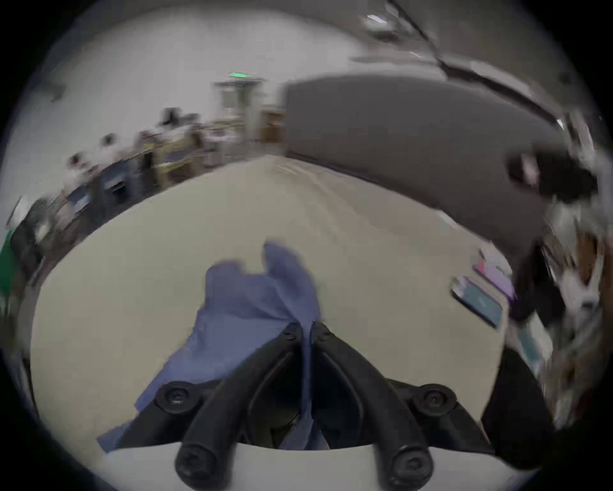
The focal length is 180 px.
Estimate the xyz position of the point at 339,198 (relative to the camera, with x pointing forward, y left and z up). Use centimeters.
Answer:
(62.1, -11.5, 17.0)

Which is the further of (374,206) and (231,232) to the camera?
(374,206)

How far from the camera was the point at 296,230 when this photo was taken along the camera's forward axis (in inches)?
19.01

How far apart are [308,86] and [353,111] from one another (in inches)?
12.66

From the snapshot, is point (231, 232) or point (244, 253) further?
point (231, 232)

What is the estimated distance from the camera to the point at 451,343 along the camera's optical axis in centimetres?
22.6

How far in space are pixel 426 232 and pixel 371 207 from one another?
0.650 feet

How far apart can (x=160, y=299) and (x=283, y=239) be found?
1.090 feet

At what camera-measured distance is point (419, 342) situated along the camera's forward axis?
241mm

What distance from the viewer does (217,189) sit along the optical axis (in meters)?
0.74

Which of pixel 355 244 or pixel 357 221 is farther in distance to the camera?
pixel 357 221

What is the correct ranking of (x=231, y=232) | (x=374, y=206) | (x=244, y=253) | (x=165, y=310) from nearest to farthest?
1. (x=165, y=310)
2. (x=244, y=253)
3. (x=231, y=232)
4. (x=374, y=206)

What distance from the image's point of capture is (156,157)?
169.1 centimetres

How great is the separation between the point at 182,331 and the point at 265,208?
434 millimetres

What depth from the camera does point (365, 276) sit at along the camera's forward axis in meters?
0.36

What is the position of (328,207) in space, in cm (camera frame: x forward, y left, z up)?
(56.8, -7.0, 12.3)

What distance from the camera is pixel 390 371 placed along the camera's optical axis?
212 millimetres

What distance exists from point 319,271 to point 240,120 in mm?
6715

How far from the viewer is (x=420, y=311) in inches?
11.26

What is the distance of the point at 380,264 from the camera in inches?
14.99

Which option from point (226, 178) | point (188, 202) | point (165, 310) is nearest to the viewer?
point (165, 310)

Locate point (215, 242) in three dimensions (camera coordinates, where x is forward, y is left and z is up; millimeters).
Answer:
(450, 246, 11)

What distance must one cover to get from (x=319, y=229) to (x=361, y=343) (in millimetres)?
305
